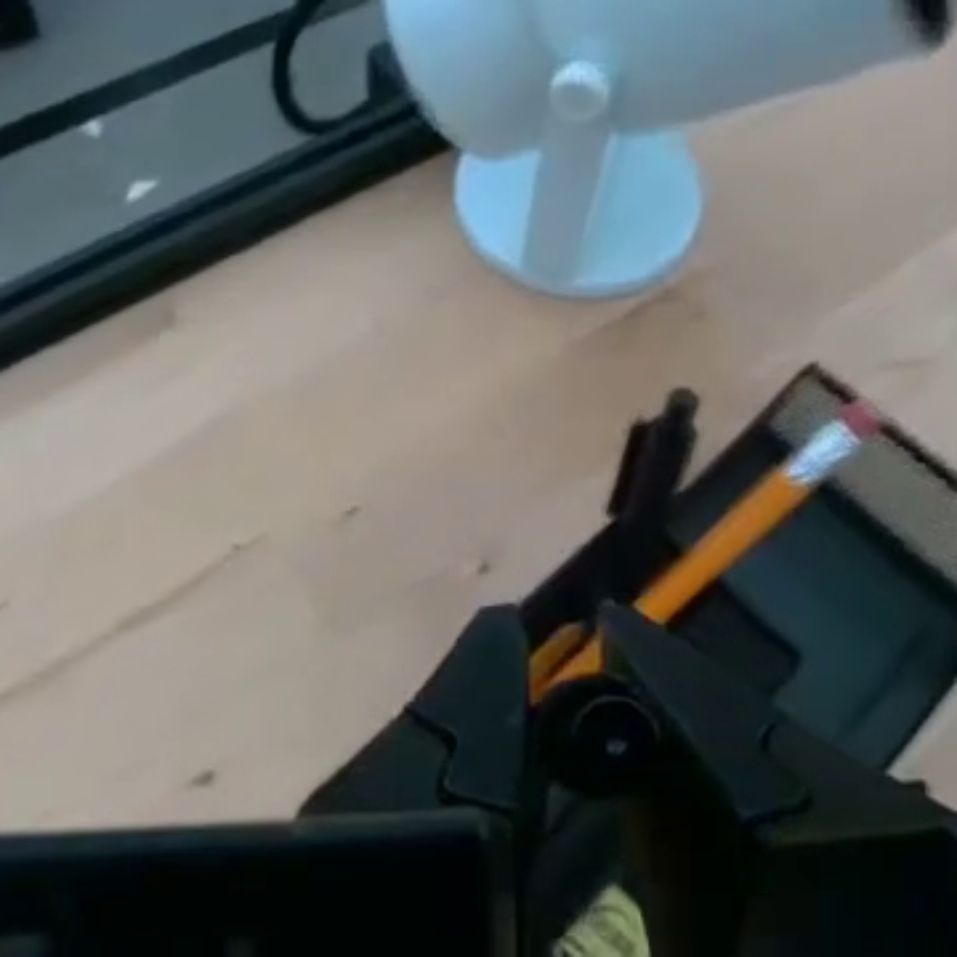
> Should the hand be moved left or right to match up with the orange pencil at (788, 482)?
right
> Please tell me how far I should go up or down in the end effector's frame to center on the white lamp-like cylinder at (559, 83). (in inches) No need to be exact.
up 3
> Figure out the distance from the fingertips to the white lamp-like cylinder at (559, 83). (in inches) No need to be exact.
7
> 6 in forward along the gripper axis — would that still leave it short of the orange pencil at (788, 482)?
No
